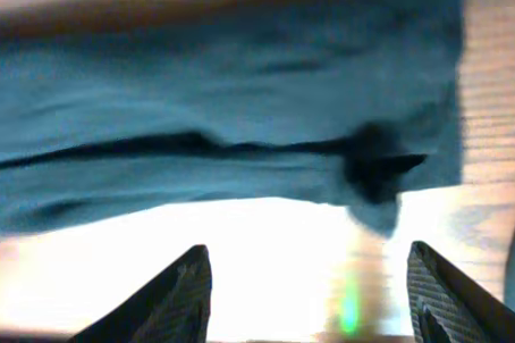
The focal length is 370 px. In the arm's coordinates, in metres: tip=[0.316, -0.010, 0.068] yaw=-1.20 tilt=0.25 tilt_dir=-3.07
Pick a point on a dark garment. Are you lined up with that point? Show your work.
Dark garment: at (285, 102)
Going straight down, the gripper lands at: (321, 106)
Offset right in the image ≈ -0.015 m
Offset up in the image ≈ 0.000 m
Image right, in the arm's axes = (cos(yaw), sin(yaw)) = (cos(-1.20), sin(-1.20)) = (0.362, -0.932)
Image up, in the arm's axes = (-sin(yaw), cos(yaw)) = (0.932, 0.362)
Move = offset right × image right + offset up × image up = -0.015 × (0.362, -0.932) + 0.000 × (0.932, 0.362) = (-0.005, 0.014) m
New position = tip + move = (0.316, -0.010) + (-0.005, 0.014) = (0.311, 0.004) m
Distance to move = √((-0.005)² + 0.014²) = 0.015 m
Lined up (within 0.02 m)? 0.015 < 0.02, so yes
